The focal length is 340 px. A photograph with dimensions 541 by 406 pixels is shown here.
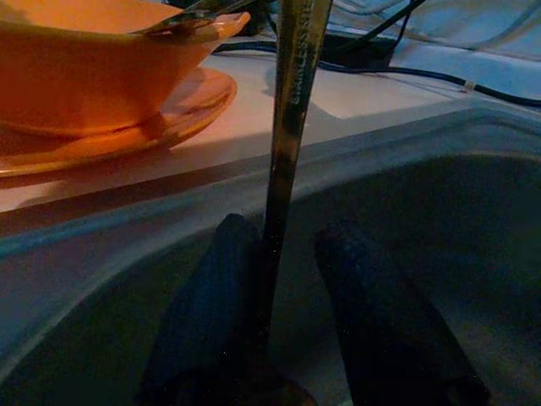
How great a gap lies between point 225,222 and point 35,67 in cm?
9.4

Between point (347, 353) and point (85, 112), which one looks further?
point (85, 112)

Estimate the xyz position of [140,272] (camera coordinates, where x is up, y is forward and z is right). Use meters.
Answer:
(-0.026, 0.119, -0.045)

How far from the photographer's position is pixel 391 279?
7.1 centimetres

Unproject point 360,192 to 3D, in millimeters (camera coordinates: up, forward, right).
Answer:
(4, 196, 53)

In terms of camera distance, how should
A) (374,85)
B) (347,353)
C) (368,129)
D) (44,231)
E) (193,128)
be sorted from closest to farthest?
1. (347,353)
2. (44,231)
3. (193,128)
4. (368,129)
5. (374,85)

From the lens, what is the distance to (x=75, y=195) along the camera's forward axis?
0.135 metres

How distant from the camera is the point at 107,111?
0.165m

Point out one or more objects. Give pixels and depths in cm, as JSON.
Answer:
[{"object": "metal utensil handle", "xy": [292, 109], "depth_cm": 7.5}]

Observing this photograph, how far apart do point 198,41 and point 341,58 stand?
30.6 centimetres

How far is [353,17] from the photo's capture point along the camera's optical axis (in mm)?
457

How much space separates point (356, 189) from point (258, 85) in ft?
0.495

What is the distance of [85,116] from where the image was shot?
162mm

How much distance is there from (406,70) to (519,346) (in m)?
0.287

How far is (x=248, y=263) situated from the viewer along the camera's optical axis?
0.250 ft

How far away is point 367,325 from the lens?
66 mm

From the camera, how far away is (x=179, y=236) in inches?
5.16

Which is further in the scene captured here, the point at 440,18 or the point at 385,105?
the point at 440,18
